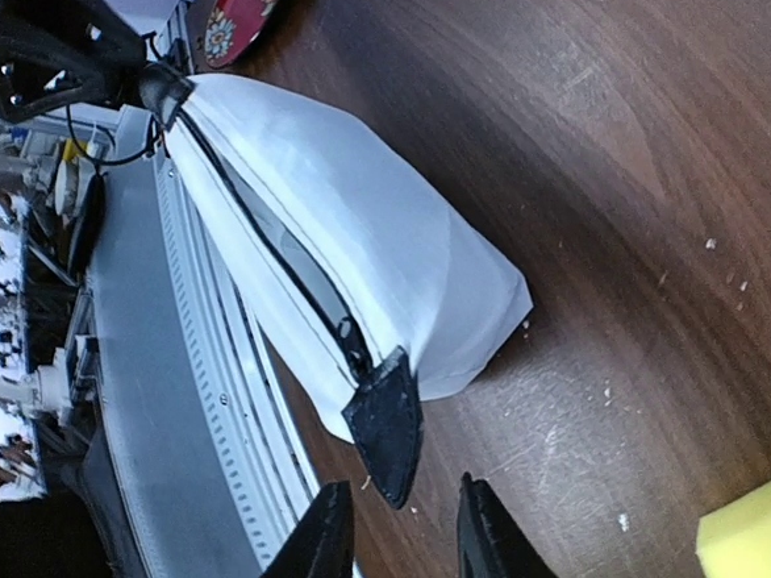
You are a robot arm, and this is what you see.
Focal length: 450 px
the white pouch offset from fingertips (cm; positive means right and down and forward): -1.0, -3.2, 5.1
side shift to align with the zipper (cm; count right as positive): -1.8
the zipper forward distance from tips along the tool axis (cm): 5.3
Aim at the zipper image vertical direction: up
